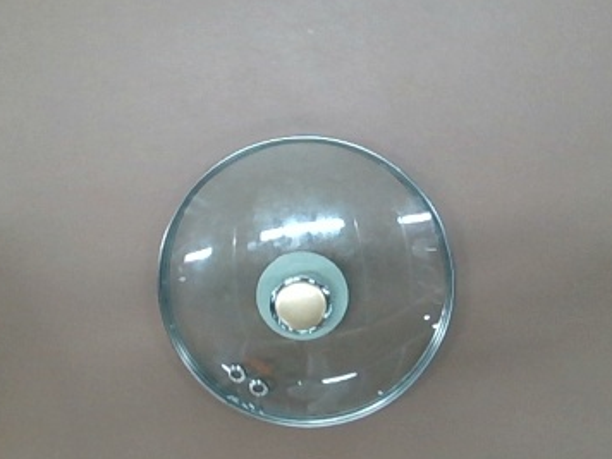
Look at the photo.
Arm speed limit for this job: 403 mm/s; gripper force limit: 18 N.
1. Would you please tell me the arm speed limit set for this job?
The arm speed limit is 403 mm/s.
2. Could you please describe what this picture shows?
A clear glass lid with a metal rim and a pale green and gold-coloured knob rests on a plain brownish surface.
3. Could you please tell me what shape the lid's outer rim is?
The lid's outer rim is round.
4. need distance the point at x=50, y=392 to the lid near x=308, y=282
Tell me briefly.
Roughly 24.6 cm.
